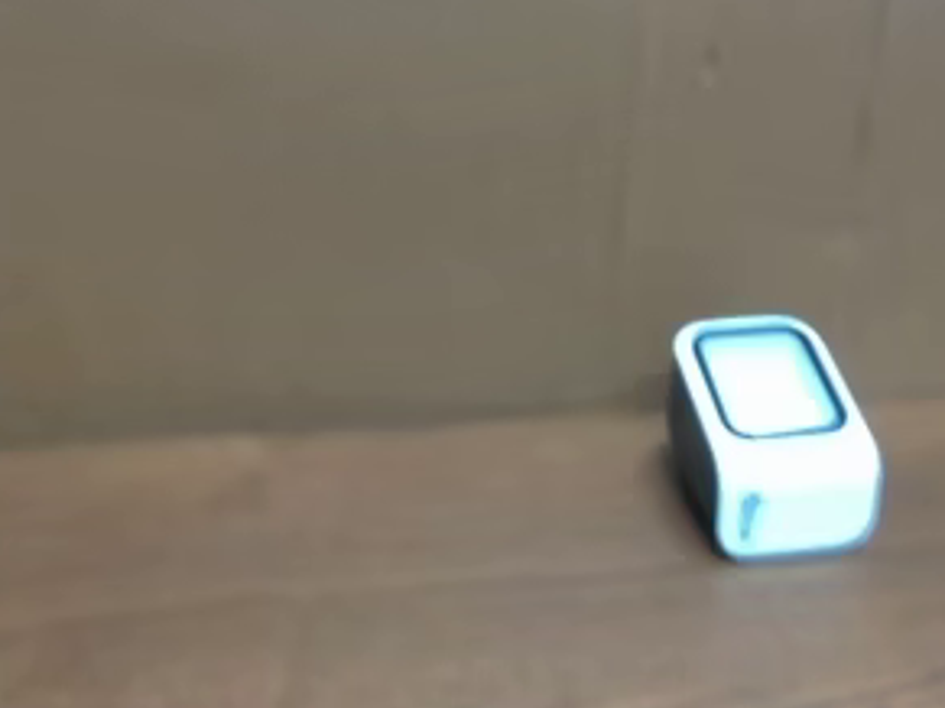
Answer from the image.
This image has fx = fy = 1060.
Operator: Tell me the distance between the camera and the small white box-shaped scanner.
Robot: 56.5 cm.
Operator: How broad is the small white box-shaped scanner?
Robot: 10.7 cm.
